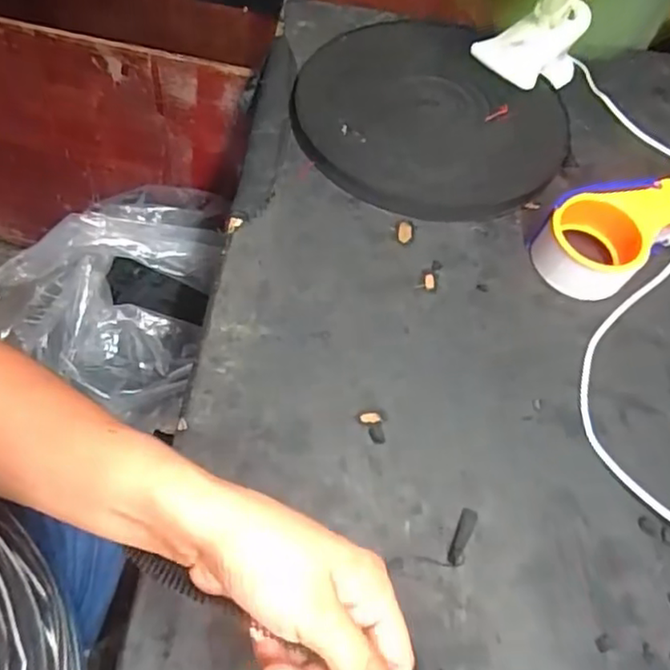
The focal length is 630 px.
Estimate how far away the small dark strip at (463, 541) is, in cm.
41.3
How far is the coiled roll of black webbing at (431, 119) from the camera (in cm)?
65.7
